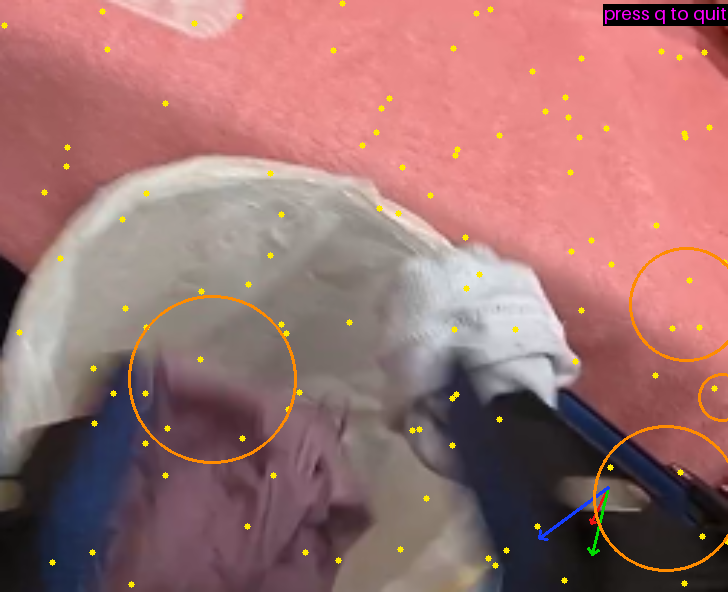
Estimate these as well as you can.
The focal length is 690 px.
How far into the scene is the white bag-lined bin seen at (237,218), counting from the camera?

approx. 374 mm

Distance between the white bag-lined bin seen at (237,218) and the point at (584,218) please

approx. 201 mm

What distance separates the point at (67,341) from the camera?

approx. 278 mm

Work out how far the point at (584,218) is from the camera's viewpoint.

approx. 387 mm

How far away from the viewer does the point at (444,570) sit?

approx. 275 mm

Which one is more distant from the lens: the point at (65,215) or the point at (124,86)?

the point at (65,215)

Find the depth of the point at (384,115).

approx. 381 mm

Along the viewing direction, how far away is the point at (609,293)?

approx. 374 mm

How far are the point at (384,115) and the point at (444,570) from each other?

approx. 245 mm

